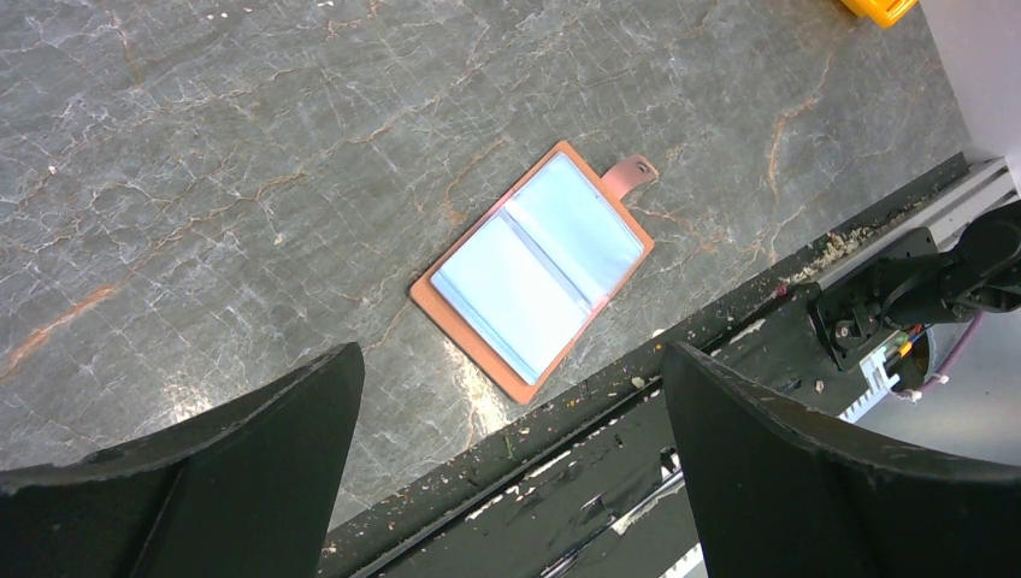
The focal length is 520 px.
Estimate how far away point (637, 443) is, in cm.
37.0
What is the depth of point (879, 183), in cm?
51.9
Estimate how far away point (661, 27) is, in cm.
42.4
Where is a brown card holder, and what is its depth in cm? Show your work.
Position in the image: (632, 171)
Opposite edges: (463, 350), (649, 164)
Span in the image = sqrt((649 - 463)**2 + (350 - 164)**2) = 263 px
True span ~ 17.7 cm
Distance from the camera = focal length * true span / span in the image = 520 * 17.7 / 263 = 35.0 cm
